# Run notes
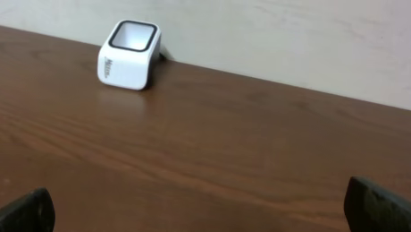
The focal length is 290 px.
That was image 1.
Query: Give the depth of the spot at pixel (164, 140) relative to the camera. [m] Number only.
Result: 0.388
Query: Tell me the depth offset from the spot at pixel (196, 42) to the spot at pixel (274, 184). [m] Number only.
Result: -0.240
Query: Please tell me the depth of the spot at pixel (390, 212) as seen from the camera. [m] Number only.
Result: 0.076
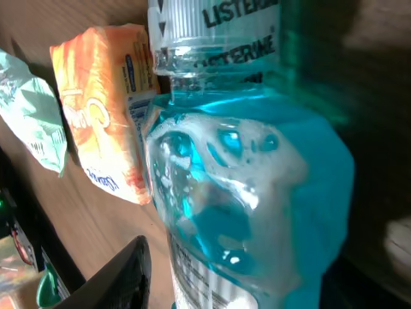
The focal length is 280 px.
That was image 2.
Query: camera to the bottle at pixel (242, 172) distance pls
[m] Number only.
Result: 0.058
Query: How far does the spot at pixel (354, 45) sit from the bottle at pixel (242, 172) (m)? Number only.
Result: 0.045
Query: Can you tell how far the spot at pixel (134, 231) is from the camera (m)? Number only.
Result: 0.195
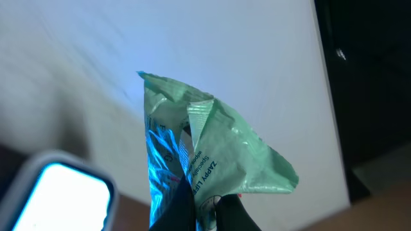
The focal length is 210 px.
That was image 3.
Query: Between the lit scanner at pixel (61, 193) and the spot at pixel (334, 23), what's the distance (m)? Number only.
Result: 0.350
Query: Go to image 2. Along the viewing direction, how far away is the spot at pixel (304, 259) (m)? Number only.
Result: 0.061
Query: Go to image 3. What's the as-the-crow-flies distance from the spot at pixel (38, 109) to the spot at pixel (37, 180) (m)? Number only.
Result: 0.075
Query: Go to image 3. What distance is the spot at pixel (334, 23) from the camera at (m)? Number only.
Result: 0.266
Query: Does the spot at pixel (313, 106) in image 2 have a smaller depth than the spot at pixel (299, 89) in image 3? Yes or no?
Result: Yes.
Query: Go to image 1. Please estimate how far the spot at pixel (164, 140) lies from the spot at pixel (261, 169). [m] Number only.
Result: 0.130
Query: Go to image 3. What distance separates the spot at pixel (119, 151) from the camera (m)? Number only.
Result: 0.261
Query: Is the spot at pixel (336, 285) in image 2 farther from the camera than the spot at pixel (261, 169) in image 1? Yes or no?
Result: No.
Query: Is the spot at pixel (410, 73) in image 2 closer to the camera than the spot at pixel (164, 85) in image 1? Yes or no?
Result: Yes.
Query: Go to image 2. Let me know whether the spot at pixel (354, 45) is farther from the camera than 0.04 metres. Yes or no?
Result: Yes.
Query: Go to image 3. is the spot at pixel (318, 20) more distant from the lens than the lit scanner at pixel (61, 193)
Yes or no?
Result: Yes.
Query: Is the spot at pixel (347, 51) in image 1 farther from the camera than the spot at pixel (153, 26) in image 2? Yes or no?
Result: Yes.
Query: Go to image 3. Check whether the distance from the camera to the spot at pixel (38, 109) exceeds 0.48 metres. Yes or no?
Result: No.
